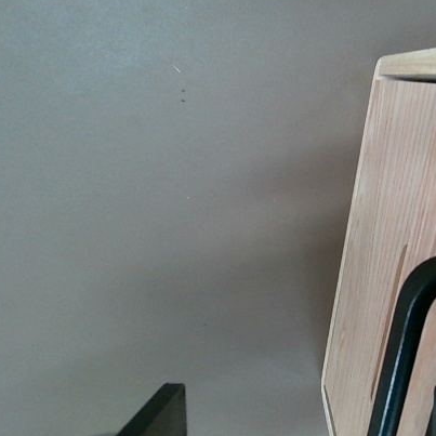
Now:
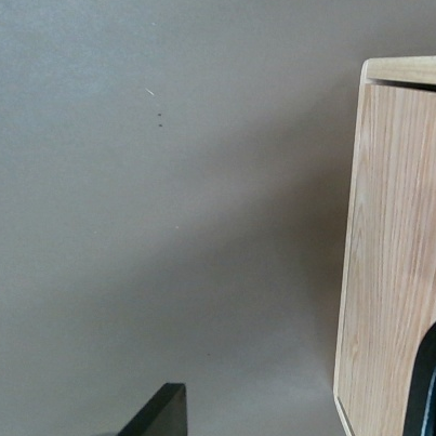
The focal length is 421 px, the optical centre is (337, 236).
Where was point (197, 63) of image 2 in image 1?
[222, 46]
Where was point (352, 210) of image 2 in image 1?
[354, 201]
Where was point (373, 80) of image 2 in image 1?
[383, 76]
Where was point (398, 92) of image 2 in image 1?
[400, 85]
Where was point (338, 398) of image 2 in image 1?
[324, 387]
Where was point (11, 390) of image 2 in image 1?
[22, 331]
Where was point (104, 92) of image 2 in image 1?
[136, 65]
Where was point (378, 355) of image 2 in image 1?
[359, 339]
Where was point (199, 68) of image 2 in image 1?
[223, 52]
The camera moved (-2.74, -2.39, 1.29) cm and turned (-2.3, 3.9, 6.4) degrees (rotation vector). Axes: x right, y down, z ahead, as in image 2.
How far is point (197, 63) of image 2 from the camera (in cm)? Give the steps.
Match in image 1: (222, 46)
Lens distortion: small
Without the rotation = (222, 46) rotated by (2.3, -3.9, -6.4) degrees = (166, 37)
Parallax in x = 166 - 197 = -31 px
Pixels from centre = 166 - 337 = -171 px
Depth = (focal length · move right - pixels from centre · move ahead) / parallax = (421 · (-2.74) - (-171) · 1.29) / (-31) = (-1153.54 - (-220.59)) / (-31) = -932.95 / (-31) = 30.1 cm
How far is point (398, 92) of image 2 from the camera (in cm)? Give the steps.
Match in image 1: (400, 85)
Lens distortion: small
Without the rotation = (400, 85) rotated by (2.3, -3.9, -6.4) degrees = (353, 62)
Parallax in x = 353 - 398 = -45 px
Pixels from centre = 353 - 337 = 16 px
Depth = (focal length · move right - pixels from centre · move ahead) / parallax = (421 · (-2.74) - 16 · 1.29) / (-45) = (-1153.54 - 20.64) / (-45) = -1174.18 / (-45) = 26.1 cm
